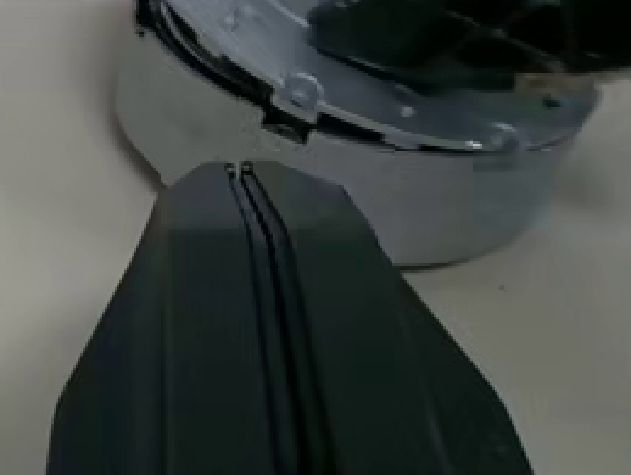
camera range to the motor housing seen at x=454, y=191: 6.4 in
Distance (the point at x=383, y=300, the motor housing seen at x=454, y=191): 3.7 in
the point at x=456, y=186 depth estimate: 6.4 in
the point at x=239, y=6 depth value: 6.1 in
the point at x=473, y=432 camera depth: 2.6 in
